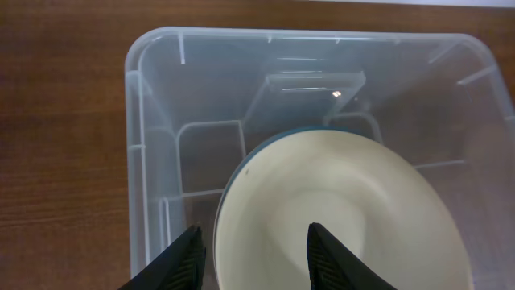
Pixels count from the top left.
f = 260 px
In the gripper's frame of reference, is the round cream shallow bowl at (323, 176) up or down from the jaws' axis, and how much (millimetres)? down by 71 millimeters
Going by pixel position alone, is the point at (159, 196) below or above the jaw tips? above
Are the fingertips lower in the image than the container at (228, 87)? yes
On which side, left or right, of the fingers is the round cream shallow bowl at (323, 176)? right
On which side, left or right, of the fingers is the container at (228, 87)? left
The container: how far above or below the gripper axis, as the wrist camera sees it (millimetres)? up by 20 millimeters
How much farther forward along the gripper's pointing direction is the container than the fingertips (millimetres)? 147 millimeters
